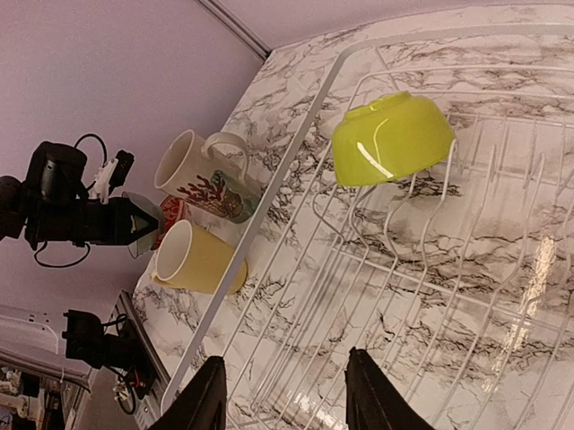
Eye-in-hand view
Q1. Which object lies further away from the lens, the surface at 104,156 or the surface at 514,149?
A1. The surface at 104,156 is more distant.

Q2. Please tell me whether the surface at 510,245 or the surface at 141,334 is farther from the camera.
A2. That would be the surface at 141,334.

Q3. From this vantage point, how far off is the surface at 230,98?
A3. Depth: 30 inches.

Q4. Please report the distance between the lens and the surface at 25,81.
A4. Its depth is about 18 inches.

